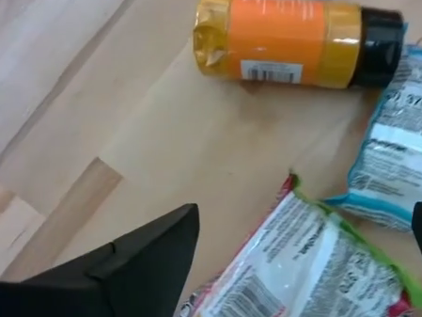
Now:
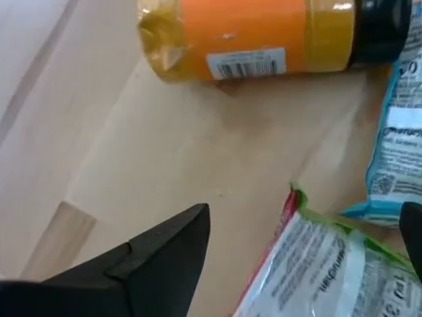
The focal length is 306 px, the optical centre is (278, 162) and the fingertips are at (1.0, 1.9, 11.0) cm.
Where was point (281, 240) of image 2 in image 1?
[276, 211]
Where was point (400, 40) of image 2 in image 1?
[390, 73]
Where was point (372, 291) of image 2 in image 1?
[339, 259]
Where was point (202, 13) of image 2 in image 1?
[244, 28]
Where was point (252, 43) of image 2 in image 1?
[278, 57]
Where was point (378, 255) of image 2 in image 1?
[348, 235]
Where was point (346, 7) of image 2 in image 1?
[353, 42]
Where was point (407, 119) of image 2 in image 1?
[386, 135]
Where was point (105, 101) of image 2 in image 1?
[147, 79]
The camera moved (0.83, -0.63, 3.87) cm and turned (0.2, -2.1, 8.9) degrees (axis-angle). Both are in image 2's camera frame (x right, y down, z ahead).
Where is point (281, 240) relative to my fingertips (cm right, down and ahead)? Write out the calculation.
Match in image 1: (276, 211)
Lens distortion: small
Without the rotation = (276, 211) rotated by (-0.2, 2.1, -8.9) degrees = (295, 211)
Shift in y = 211 - 240 = -29 px
Pixels from centre = 211 - 162 = 49 px
Depth = (focal length * move down - pixels from centre * move ahead) / shift = (306 * (-0.63) - 49 * 3.87) / (-29) = (-192.78 - 189.63) / (-29) = -382.41 / (-29) = 13.2 cm
Right of the camera = (x - centre x) * depth / focal length = (281 - 278) * 13.2 / 306 = 0.1 cm
Down from the camera = (y - centre y) * depth / focal length = (240 - 162) * 13.2 / 306 = 3.4 cm
Offset = (right, down, depth) - fingertips = (0.1, 3.4, 13.2) - (1.0, 1.9, 11.0) = (-0.9, 1.5, 2.2) cm
If I closed now, would that point be between the fingertips? no
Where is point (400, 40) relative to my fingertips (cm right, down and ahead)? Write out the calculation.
Match in image 1: (390, 73)
Lens distortion: small
Without the rotation = (390, 73) rotated by (-0.2, 2.1, -8.9) degrees = (387, 56)
Shift in y = 56 - 40 = 16 px
Pixels from centre = 56 - 162 = -106 px
Depth = (focal length * move down - pixels from centre * move ahead) / shift = (306 * (-0.63) - (-106) * 3.87) / 16 = (-192.78 - (-410.22)) / 16 = 217.44 / 16 = 13.6 cm
Right of the camera = (x - centre x) * depth / focal length = (400 - 278) * 13.6 / 306 = 5.4 cm
Down from the camera = (y - centre y) * depth / focal length = (40 - 162) * 13.6 / 306 = -5.4 cm
Offset = (right, down, depth) - fingertips = (5.4, -5.4, 13.6) - (1.0, 1.9, 11.0) = (4.4, -7.3, 2.6) cm
If I closed now, would that point be between the fingertips? no
